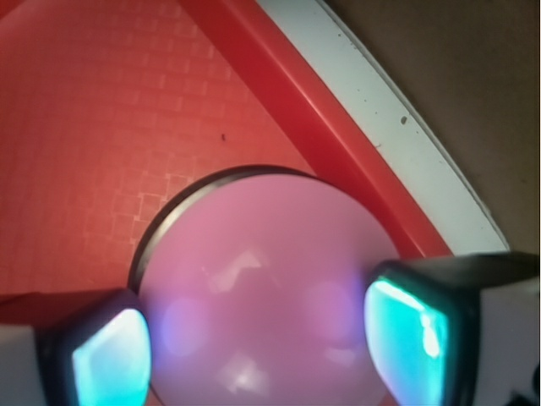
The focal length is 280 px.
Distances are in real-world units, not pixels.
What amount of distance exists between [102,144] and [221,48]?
61mm

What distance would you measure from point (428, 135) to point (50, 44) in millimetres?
169

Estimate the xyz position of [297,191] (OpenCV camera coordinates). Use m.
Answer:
(0.010, -0.004, 0.070)

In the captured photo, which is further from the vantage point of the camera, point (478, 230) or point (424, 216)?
point (478, 230)

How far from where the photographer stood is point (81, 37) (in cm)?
10.5

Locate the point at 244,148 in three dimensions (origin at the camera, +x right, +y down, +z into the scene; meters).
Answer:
(-0.005, -0.023, 0.111)

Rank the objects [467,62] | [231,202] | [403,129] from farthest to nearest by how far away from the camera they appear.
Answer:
[403,129]
[467,62]
[231,202]

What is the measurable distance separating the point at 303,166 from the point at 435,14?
0.245ft

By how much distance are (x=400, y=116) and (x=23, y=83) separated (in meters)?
0.16

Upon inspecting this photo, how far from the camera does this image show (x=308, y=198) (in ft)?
0.23

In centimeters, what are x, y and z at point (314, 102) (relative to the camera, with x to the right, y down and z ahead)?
(2.0, -3.7, 9.8)

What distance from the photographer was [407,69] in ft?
0.39

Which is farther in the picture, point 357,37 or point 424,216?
point 357,37

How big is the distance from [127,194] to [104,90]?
0.138 feet

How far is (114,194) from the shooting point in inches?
3.99

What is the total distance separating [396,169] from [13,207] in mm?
155

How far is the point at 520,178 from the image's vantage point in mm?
103

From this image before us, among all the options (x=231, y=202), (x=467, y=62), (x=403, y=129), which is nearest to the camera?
(x=231, y=202)

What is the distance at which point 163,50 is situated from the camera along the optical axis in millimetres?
110

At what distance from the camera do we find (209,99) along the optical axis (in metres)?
0.11

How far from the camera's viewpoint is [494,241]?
127mm

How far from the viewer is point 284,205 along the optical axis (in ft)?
0.23

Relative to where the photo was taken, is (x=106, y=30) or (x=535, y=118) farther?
(x=106, y=30)
